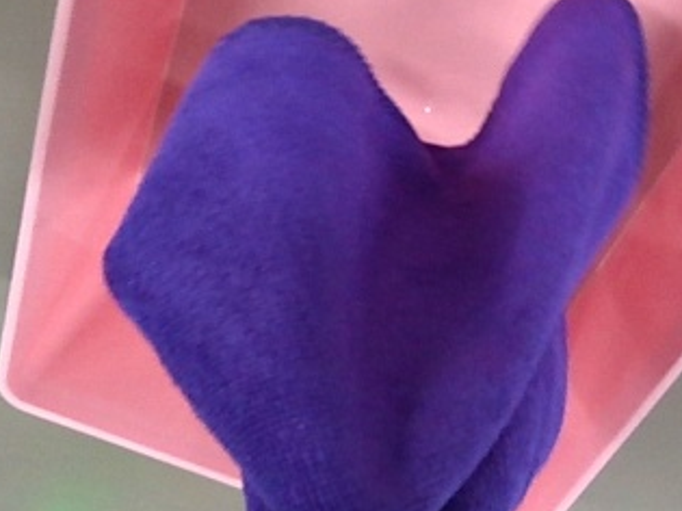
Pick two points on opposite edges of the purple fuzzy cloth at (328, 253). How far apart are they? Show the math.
Physical span ≈ 9.9 cm
Edge pixels: (136, 194), (564, 327)
Apparent span = √((564 - 136)² + (327 - 194)²) = 448 px
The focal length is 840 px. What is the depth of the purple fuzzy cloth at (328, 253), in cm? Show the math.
Distance = focal length × physical span / apparent span = 840 × 9.9 / 448 = 18.6 cm
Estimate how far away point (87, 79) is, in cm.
28.9
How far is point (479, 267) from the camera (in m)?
0.194
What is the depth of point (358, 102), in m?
0.214
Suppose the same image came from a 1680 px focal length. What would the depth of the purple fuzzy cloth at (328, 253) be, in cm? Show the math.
Distance = focal length × physical span / apparent span = 1680 × 9.9 / 448 = 37.1 cm
